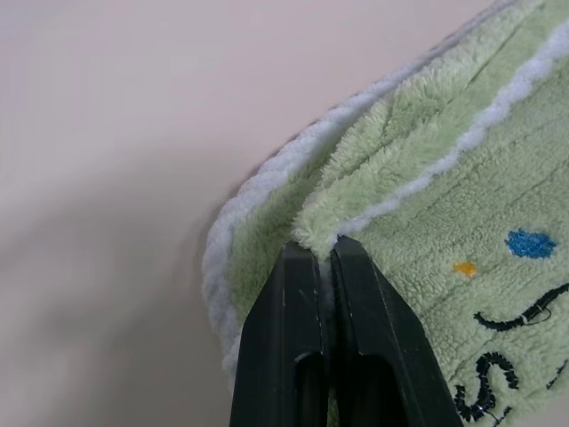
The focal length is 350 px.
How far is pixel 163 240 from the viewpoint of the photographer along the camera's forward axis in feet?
0.394

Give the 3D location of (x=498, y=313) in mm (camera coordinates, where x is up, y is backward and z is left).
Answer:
(-26, -91, -56)

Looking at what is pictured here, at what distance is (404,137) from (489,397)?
0.070 meters

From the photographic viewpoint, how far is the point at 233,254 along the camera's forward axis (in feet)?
0.329

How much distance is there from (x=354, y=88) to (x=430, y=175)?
0.159ft

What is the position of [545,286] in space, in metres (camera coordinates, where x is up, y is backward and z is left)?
(-0.019, -0.094, -0.071)

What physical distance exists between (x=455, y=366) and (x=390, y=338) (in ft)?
0.129

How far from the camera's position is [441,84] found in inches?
3.83

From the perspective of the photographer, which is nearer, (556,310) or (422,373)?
(422,373)

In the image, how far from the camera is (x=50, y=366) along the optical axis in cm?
10.9

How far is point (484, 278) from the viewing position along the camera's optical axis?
9.4 centimetres

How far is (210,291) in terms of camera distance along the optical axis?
0.100 m

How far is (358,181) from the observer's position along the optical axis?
0.306 ft

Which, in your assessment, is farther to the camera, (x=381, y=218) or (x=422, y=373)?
(x=381, y=218)

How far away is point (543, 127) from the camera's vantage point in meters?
0.105

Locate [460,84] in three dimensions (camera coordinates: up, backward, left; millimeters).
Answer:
(37, -98, -50)

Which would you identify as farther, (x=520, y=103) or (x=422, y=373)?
(x=520, y=103)

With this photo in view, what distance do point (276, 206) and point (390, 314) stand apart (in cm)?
4.9

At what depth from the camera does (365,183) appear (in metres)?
0.093

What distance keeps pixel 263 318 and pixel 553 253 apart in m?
0.085

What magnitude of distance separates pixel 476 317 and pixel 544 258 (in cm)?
2.7
